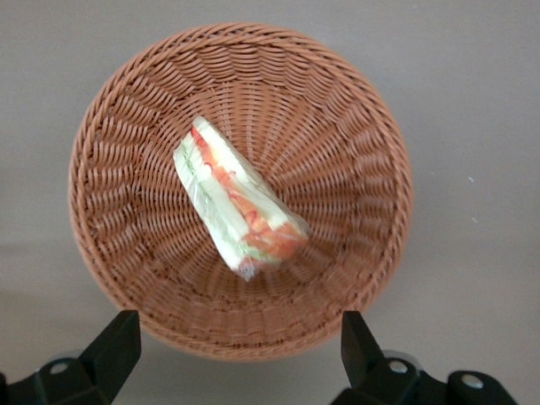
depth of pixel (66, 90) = 12.8 in
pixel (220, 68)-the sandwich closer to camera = The sandwich
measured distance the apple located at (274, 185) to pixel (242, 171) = No apple in this image
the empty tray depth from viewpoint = No empty tray visible
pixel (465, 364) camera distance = 15.1 in
